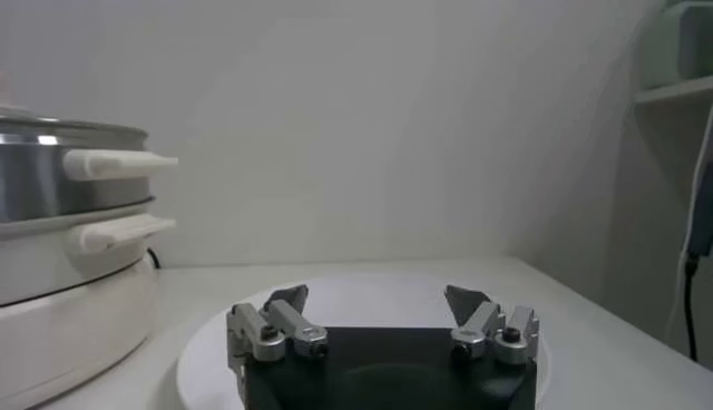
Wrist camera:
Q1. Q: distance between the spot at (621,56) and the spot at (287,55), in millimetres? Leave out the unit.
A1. 596

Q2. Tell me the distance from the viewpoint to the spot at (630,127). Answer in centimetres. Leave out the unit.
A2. 67.5

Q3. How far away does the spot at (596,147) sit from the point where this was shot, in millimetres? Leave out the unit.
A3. 677

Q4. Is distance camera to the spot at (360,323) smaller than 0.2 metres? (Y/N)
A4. N

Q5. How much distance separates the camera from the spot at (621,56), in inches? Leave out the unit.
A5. 25.7

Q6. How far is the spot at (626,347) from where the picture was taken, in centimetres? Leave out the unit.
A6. 36.0

